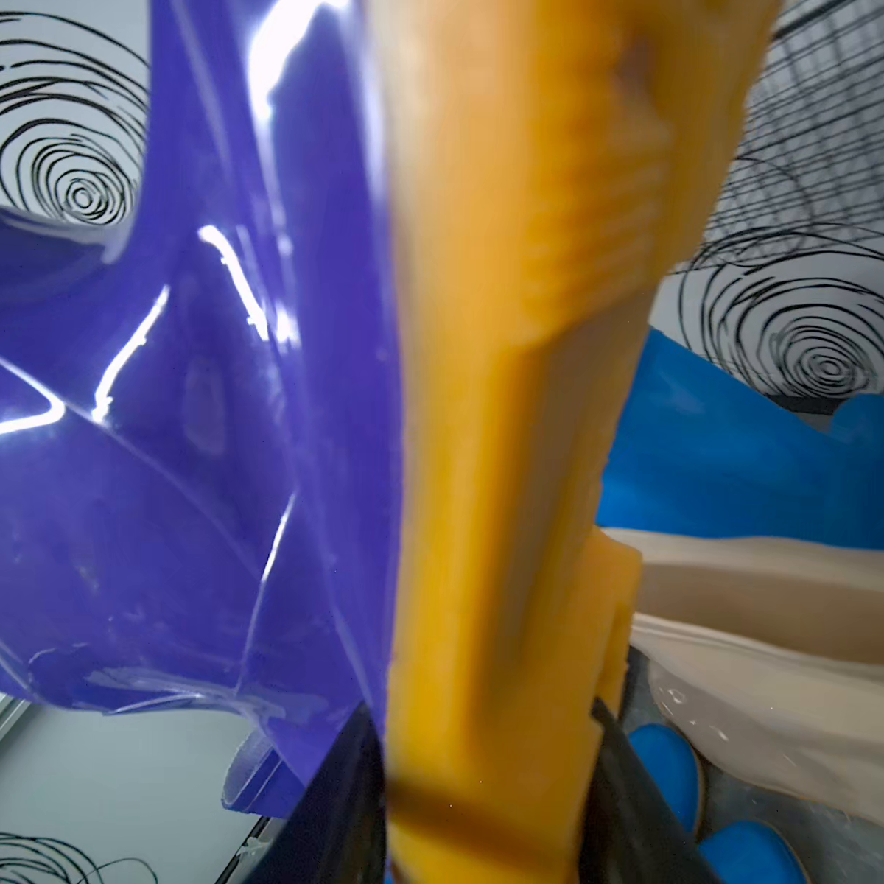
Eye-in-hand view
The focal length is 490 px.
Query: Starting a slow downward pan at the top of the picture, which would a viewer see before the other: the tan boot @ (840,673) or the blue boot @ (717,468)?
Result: the blue boot
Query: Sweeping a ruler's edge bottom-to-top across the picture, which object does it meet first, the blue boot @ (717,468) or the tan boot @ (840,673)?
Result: the tan boot
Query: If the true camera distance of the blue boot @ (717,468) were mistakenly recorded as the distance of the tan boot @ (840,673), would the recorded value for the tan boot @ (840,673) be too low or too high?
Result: too high
